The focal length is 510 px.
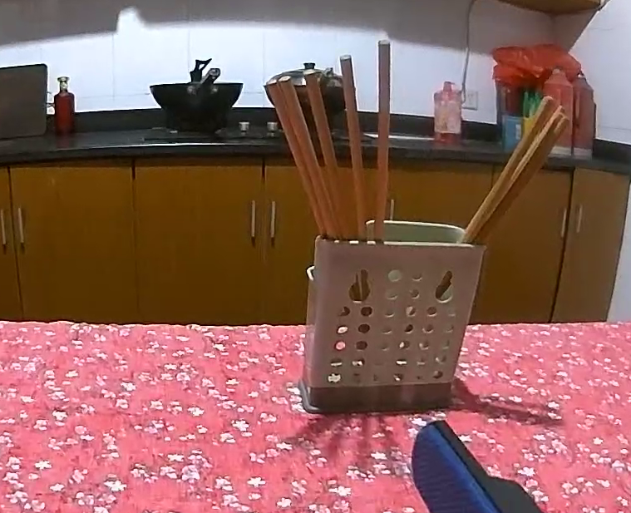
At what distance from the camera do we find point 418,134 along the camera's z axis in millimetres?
2198

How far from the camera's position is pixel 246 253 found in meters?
1.554

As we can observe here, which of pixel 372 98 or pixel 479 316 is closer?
pixel 479 316

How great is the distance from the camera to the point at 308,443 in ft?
1.186

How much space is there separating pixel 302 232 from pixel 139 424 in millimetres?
1241

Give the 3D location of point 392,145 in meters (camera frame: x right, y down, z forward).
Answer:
(0.260, -0.357, 1.641)

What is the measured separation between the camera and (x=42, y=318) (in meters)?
1.445

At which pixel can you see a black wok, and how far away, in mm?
[197, 96], 1566 mm

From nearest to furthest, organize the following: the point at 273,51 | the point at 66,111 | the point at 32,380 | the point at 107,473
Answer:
the point at 107,473 < the point at 32,380 < the point at 66,111 < the point at 273,51

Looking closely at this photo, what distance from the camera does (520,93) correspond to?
84.19 inches

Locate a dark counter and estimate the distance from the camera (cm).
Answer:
[120, 142], 147.6 cm

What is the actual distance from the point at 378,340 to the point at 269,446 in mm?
115

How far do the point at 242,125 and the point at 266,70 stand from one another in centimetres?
47.6

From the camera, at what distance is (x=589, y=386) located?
18.66 inches

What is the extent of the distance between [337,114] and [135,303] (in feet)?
3.133

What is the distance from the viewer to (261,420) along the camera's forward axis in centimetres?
38.6

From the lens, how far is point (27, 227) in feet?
4.450

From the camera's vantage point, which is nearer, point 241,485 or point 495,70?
point 241,485

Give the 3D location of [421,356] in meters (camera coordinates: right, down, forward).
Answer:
(0.089, 0.079, 0.408)
